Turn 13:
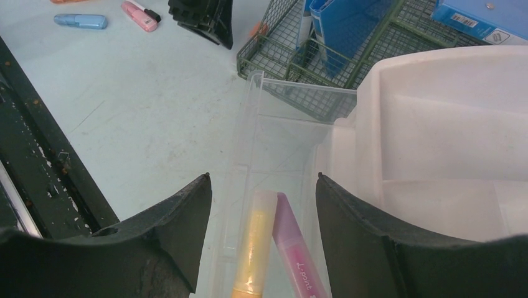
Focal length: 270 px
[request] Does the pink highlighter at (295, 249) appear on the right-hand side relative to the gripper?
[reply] Yep
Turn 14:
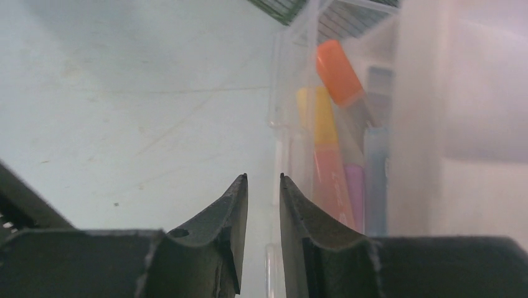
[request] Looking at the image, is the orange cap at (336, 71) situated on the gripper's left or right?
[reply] Right
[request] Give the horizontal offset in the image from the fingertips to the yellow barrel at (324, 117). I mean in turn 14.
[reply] Right: 4.4 centimeters
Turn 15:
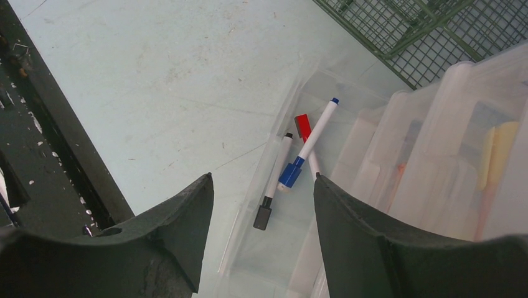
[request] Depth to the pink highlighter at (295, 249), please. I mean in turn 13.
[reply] 21.5 centimeters
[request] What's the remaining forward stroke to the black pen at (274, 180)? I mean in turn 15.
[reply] 7.2 centimeters
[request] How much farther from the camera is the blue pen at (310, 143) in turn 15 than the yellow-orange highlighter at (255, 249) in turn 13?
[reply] 7.5 centimeters
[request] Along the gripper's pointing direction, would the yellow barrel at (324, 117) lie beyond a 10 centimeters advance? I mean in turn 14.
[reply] Nope
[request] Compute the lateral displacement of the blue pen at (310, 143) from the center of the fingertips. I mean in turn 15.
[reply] Right: 4.7 centimeters
